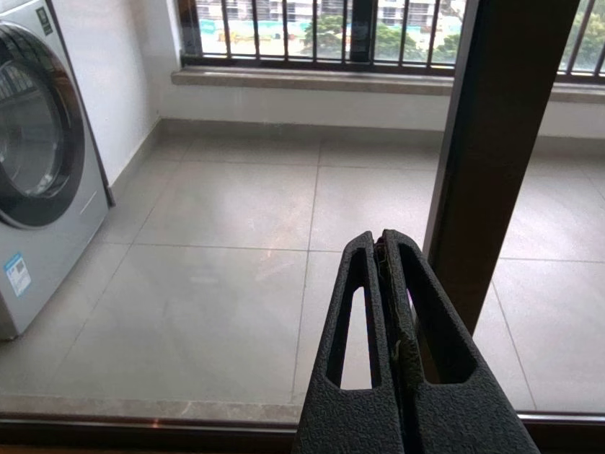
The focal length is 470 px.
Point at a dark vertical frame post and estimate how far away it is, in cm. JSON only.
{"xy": [505, 78], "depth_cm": 49.6}
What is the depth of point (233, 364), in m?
1.237
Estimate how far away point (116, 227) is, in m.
1.633
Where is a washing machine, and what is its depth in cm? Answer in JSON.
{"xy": [5, 197], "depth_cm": 109.4}
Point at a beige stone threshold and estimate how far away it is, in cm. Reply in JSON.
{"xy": [213, 76], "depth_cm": 207.0}
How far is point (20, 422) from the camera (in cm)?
104.1
